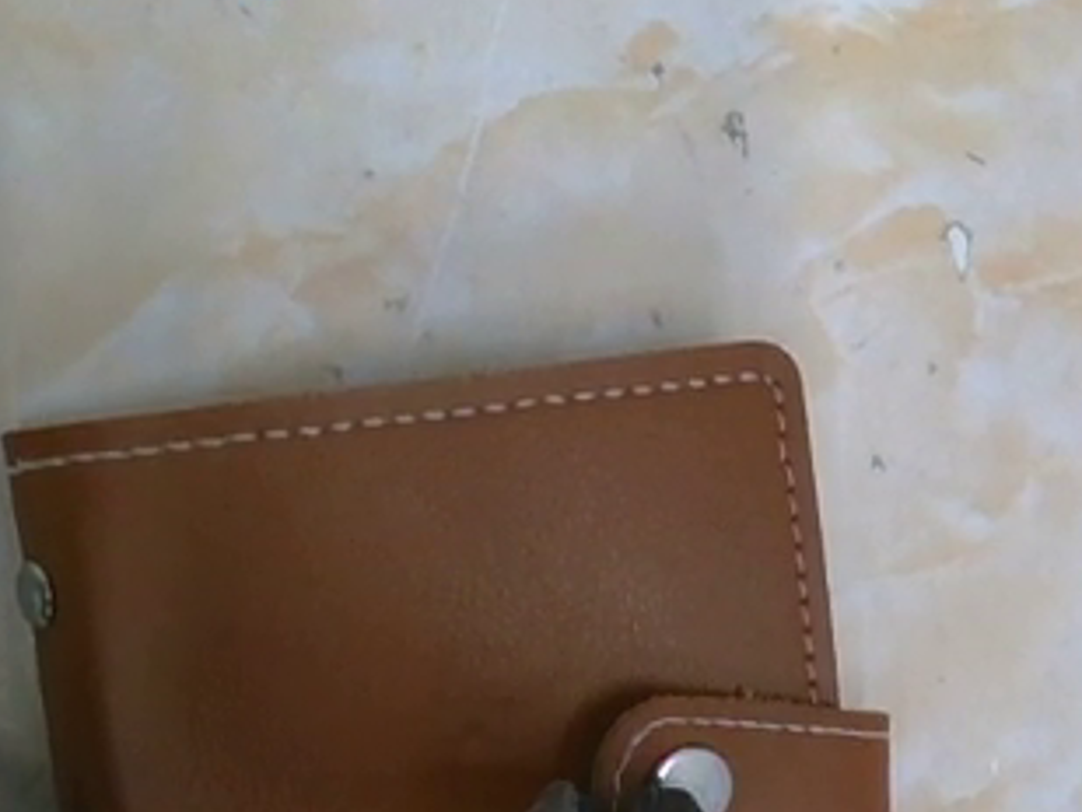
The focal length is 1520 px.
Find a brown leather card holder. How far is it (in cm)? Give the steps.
Pixel: (414, 596)
Endpoints: (53, 768), (832, 651)
Apparent span = sqrt((832 - 53)^2 + (768 - 651)^2) = 788 px
True span: about 7.9 cm
Depth = focal length * true span / apparent span = 1520 * 7.9 / 788 = 15.2 cm
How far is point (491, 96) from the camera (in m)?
0.162
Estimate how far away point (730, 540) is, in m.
0.157
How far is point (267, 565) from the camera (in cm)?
14.6
